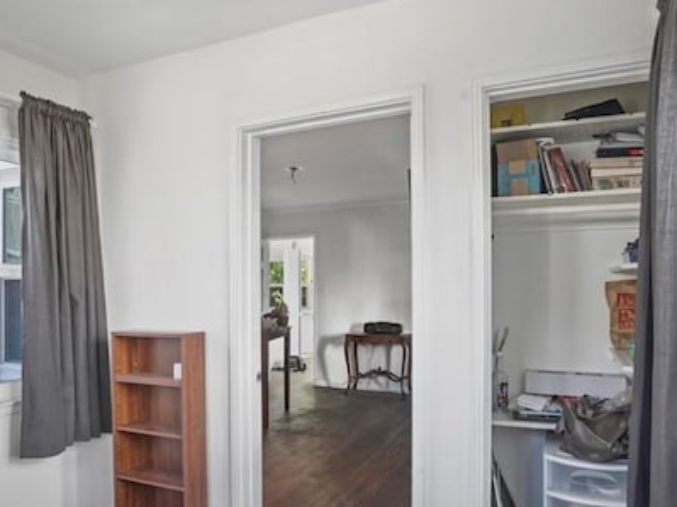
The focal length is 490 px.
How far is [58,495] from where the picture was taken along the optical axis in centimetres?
253

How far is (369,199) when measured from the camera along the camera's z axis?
638cm

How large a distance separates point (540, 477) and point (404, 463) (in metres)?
1.48

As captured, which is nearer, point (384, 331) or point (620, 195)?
point (620, 195)

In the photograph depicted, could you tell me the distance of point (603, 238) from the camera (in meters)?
2.32

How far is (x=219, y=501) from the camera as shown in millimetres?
2258

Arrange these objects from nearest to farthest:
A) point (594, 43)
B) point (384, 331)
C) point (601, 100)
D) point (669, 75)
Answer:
1. point (669, 75)
2. point (594, 43)
3. point (601, 100)
4. point (384, 331)

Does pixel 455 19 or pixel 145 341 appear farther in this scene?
pixel 145 341

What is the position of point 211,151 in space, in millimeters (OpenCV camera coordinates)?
(-612, -480, 2403)

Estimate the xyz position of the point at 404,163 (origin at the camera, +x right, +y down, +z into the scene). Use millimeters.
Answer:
(623, -834, 4750)

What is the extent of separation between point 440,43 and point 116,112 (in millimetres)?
1718

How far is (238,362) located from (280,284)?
6.51 meters

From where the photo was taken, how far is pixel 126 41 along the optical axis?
2402 mm

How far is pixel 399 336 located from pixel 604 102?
425 cm

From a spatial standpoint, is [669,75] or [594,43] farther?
[594,43]

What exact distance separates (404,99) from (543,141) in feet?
2.14

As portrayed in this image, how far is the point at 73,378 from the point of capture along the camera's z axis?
7.82 feet

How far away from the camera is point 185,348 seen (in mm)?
2200

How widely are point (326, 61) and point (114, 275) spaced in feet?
5.05

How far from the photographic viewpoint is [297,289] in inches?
334

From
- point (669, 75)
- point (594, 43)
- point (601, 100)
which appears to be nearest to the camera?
point (669, 75)

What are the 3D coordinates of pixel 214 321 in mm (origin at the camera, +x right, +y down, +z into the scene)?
(-596, 332, 2343)

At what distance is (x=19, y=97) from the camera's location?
2.43 metres
